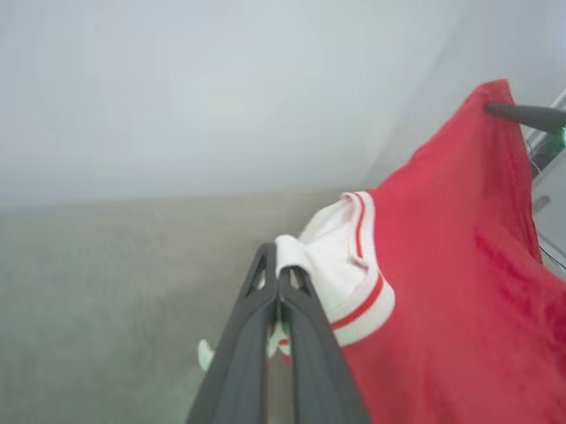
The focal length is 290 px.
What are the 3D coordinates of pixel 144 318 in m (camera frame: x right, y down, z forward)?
(-0.096, 0.074, 0.200)

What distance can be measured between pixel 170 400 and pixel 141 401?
0.016 metres

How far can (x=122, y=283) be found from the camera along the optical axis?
214 mm

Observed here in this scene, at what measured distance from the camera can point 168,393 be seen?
0.172 meters

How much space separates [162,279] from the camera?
22.6 centimetres

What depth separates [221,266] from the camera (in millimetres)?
252

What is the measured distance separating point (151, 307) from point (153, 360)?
0.123 feet

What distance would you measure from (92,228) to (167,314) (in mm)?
107

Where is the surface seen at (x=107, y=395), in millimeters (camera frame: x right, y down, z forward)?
(-100, 105, 162)

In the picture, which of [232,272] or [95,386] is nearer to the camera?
[95,386]

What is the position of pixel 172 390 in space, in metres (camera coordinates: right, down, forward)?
(-0.066, 0.108, 0.174)

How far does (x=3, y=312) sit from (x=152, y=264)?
9.5 cm

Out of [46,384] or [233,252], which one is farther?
[233,252]

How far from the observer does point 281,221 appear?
32.4 centimetres

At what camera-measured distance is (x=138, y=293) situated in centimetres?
21.2

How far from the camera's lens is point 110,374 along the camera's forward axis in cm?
17.0

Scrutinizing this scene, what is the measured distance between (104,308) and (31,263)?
0.226ft

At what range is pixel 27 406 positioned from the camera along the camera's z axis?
0.147 m

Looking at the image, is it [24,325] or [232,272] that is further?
[232,272]

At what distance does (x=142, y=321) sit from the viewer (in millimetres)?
198

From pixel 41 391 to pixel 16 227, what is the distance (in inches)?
5.47
